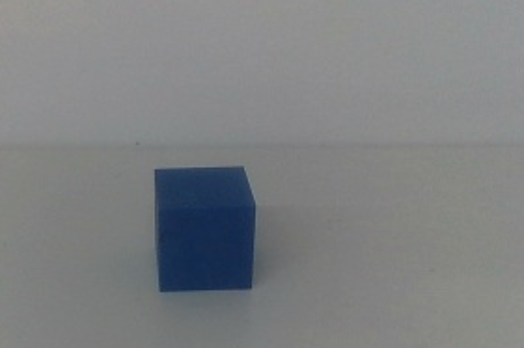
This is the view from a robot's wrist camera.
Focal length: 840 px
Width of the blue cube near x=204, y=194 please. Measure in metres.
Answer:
about 0.050 m
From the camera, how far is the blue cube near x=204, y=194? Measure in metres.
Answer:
about 0.437 m
